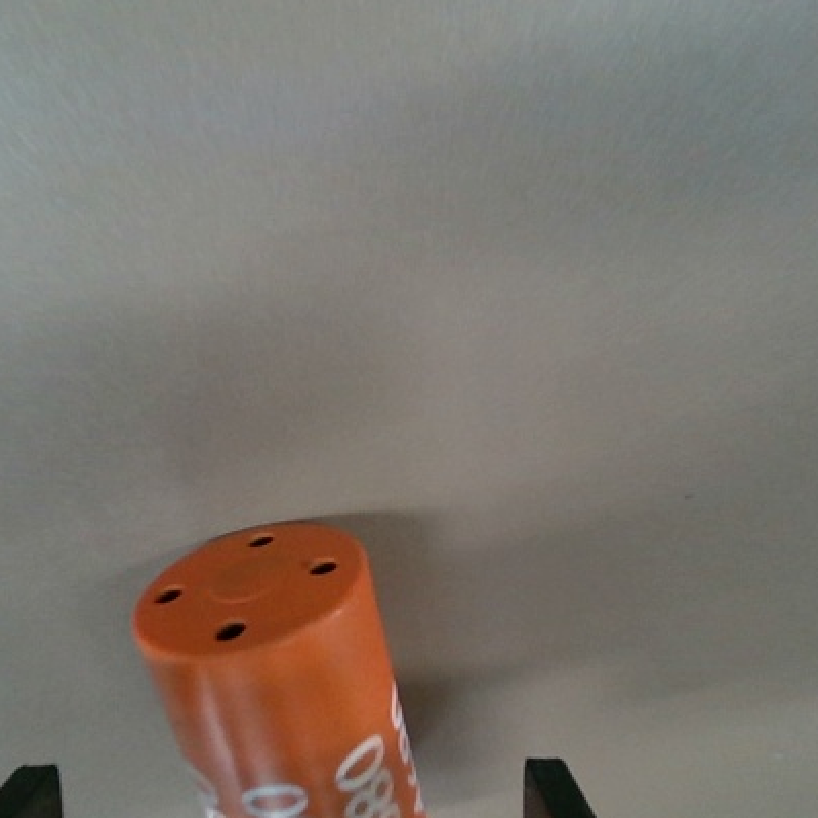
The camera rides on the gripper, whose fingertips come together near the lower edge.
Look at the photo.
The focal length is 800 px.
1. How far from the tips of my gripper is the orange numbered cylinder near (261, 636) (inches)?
approx. 1.9 inches
